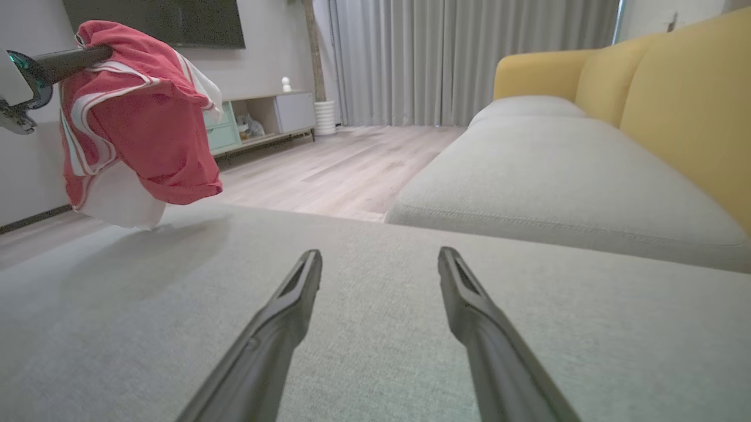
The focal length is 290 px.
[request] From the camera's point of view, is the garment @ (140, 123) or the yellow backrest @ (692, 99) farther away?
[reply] the yellow backrest
